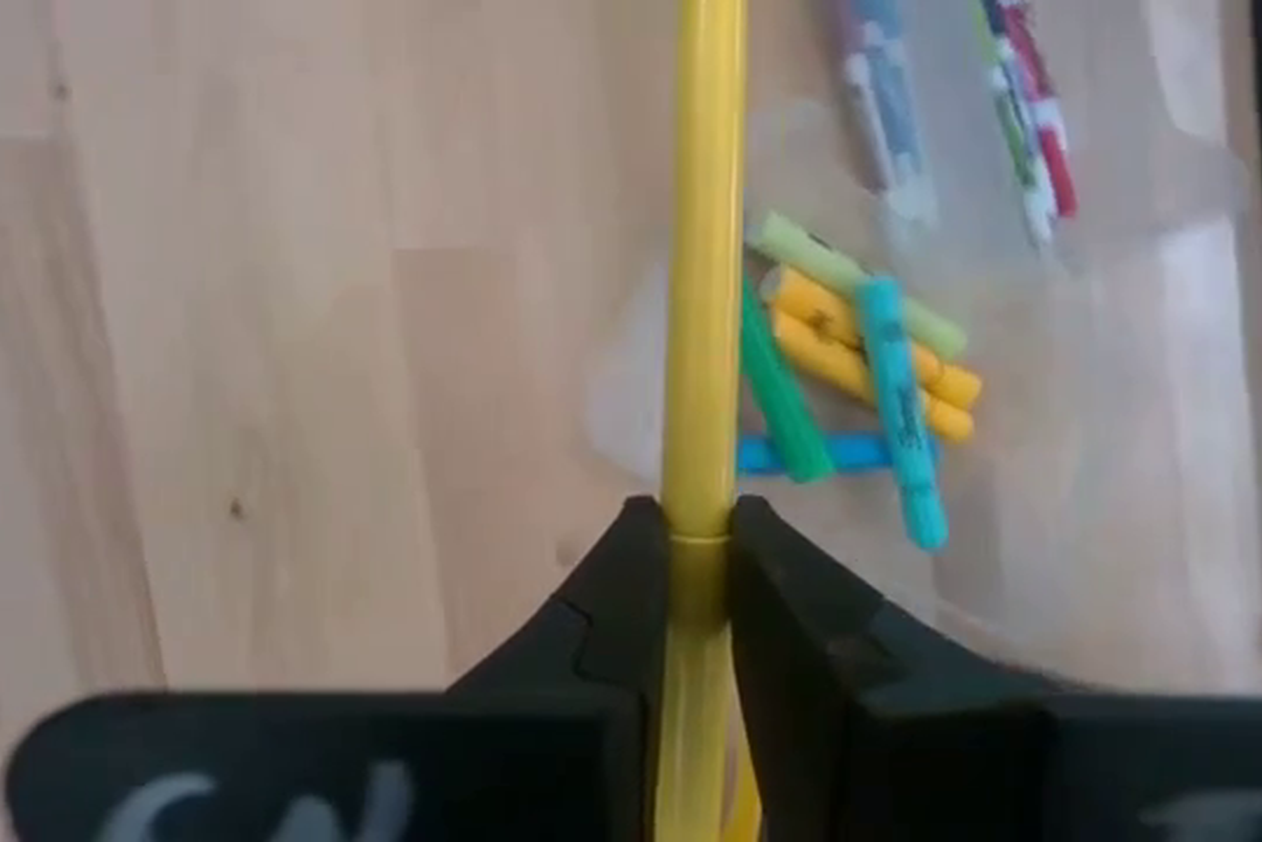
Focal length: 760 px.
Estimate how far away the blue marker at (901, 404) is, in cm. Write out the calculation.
Physical size ~ 12.6 cm
Endpoints: (872, 278), (936, 551)
Size in pixels = sqrt((936 - 872)**2 + (551 - 278)**2) = 280 px
Distance = focal length * physical size / size in pixels = 760 * 12.6 / 280 = 34.2 cm
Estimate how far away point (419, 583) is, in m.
0.301
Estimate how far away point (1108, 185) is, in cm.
45.0
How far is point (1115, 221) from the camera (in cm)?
45.1
